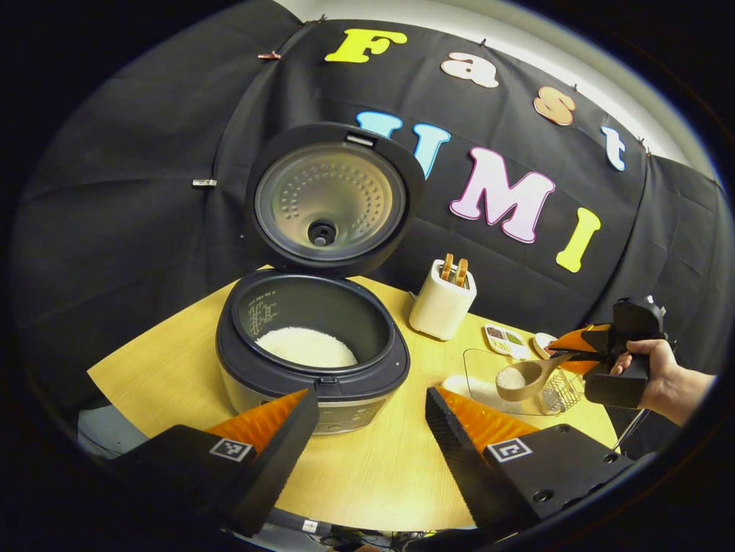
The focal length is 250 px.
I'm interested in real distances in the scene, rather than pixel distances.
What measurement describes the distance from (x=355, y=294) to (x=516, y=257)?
2.316 feet

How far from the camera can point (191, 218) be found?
717 mm

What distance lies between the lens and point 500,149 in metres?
0.657

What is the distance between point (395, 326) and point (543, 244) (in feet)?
2.568

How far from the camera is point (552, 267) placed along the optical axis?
0.767 meters

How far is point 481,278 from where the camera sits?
826 mm

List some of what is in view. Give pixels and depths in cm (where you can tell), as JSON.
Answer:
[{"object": "clear tray", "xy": [488, 367]}, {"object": "rice cooker", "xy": [311, 345], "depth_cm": 36.8}]

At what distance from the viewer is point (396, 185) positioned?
295mm

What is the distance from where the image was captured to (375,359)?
0.243 metres

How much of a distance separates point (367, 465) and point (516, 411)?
1.104 ft

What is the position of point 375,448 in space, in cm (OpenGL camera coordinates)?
(1.0, -27.3, -26.0)

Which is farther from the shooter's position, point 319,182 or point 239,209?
point 239,209

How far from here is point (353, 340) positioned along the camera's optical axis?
1.251 feet

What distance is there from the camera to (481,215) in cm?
75.4

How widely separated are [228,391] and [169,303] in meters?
0.774

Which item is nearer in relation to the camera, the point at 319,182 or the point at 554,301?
the point at 319,182

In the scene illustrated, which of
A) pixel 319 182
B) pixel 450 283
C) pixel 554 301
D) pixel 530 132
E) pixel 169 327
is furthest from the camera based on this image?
pixel 554 301

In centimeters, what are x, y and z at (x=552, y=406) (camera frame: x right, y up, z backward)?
(42.2, -33.7, -35.8)
